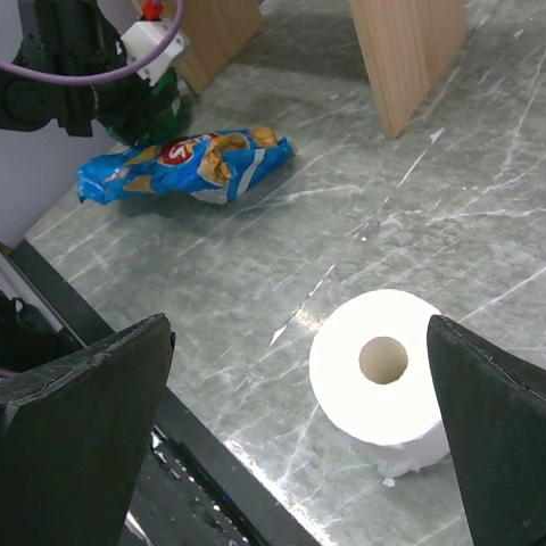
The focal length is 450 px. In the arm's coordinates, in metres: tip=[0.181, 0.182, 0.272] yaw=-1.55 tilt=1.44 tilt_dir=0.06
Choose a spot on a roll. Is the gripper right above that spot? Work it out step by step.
Roll: pixel (371, 383)
Where the gripper would land: (396, 433)
Offset right in the picture ≈ -0.014 m
Offset up in the picture ≈ 0.034 m
Picture right, in the arm's axes = (cos(yaw), sin(yaw)) = (cos(-1.55), sin(-1.55)) = (0.021, -1.000)
Picture up, in the arm's axes = (-sin(yaw), cos(yaw)) = (1.000, 0.021)
Move = offset right × picture right + offset up × picture up = -0.014 × (0.021, -1.000) + 0.034 × (1.000, 0.021) = (0.034, 0.015) m
Target = tip + move = (0.181, 0.182) + (0.034, 0.015) = (0.215, 0.197) m
Length of the move = √(0.034² + 0.015²) = 0.037 m
Lined up (within 0.02 m)? 0.037 ≥ 0.02, so no
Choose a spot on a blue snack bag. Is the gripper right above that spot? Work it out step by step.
Blue snack bag: pixel (215, 167)
Where the gripper would land: (396, 433)
Offset right in the picture ≈ -0.168 m
Offset up in the picture ≈ 0.286 m
Picture right, in the arm's axes = (cos(yaw), sin(yaw)) = (cos(-1.55), sin(-1.55)) = (0.021, -1.000)
Picture up, in the arm's axes = (-sin(yaw), cos(yaw)) = (1.000, 0.021)
Move = offset right × picture right + offset up × picture up = -0.168 × (0.021, -1.000) + 0.286 × (1.000, 0.021) = (0.282, 0.174) m
Target = tip + move = (0.181, 0.182) + (0.282, 0.174) = (0.463, 0.356) m
Length of the move = √(0.282² + 0.174²) = 0.331 m
Lined up (within 0.02 m)? 0.331 ≥ 0.02, so no
